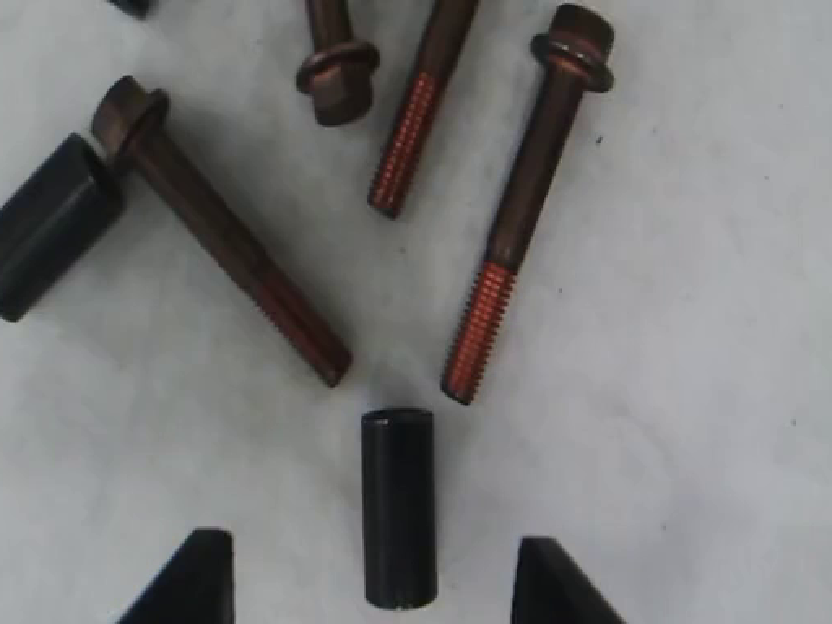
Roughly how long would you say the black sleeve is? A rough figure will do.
4 cm
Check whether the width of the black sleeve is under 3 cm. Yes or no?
yes
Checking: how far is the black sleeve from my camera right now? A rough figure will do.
16 cm
